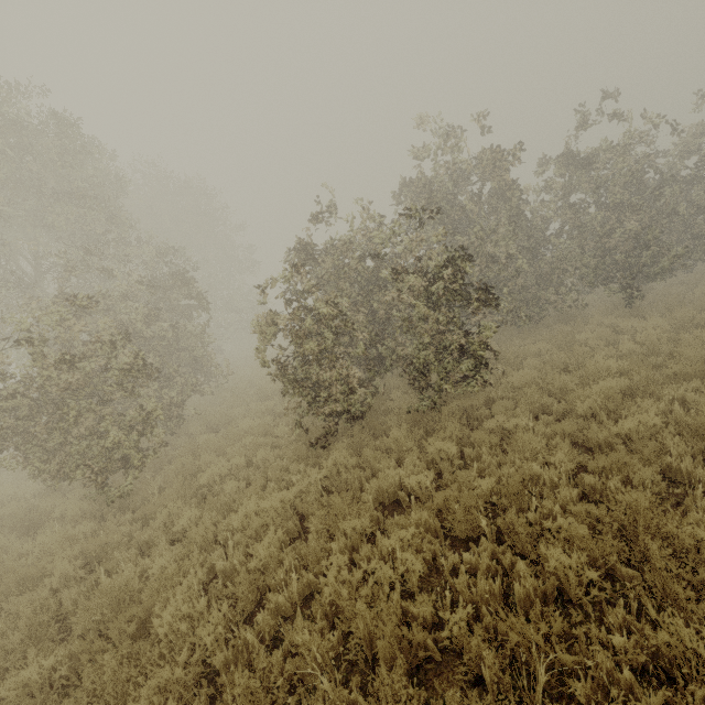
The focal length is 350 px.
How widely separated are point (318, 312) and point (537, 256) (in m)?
9.31

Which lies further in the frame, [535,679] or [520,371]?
[520,371]

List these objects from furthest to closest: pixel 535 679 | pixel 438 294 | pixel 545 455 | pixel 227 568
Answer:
pixel 438 294 > pixel 545 455 > pixel 227 568 > pixel 535 679

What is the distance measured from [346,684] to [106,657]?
92.9 inches

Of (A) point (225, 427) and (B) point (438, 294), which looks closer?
(B) point (438, 294)

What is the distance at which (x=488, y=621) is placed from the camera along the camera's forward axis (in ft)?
11.0

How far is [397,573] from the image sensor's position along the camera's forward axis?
4273 millimetres

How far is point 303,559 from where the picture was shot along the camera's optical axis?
498 centimetres

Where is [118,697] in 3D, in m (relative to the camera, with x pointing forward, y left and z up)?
(3.42, 2.27, -3.35)

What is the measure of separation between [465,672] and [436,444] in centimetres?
312

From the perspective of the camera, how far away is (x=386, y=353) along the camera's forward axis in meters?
9.45

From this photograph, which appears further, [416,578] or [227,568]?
[227,568]

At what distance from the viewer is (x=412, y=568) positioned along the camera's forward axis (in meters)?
4.04

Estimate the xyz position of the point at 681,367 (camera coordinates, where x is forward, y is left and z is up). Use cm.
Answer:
(677, -632, -29)

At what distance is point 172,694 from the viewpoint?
3264mm

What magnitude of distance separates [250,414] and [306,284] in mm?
6041

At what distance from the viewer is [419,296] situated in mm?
6996

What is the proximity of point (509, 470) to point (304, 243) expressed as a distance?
7377mm

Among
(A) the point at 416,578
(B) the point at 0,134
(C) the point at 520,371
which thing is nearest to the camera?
(A) the point at 416,578

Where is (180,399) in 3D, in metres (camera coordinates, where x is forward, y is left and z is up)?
(10.41, 5.09, -1.38)

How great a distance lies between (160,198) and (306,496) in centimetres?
2674

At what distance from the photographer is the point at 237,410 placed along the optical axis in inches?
475

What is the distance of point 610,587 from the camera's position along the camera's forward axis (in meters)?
3.60
